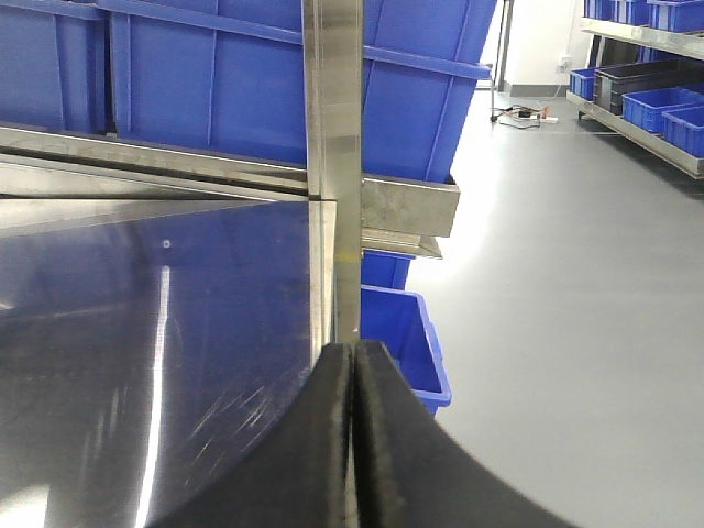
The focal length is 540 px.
* **estimated depth of the spot at pixel (589, 399):** 1.48 m.
* **the spot at pixel (9, 120) distance to camera:** 0.70 m.
* **lens-to-spot at pixel (223, 26) distance:** 0.64 m.
* **camera range to the spot at pixel (458, 275):** 2.08 m.
* **the spot at pixel (433, 350)/the spot at pixel (548, 248) closer to camera:** The spot at pixel (433, 350).
* **measured depth of the spot at pixel (614, 405):** 1.46 m.
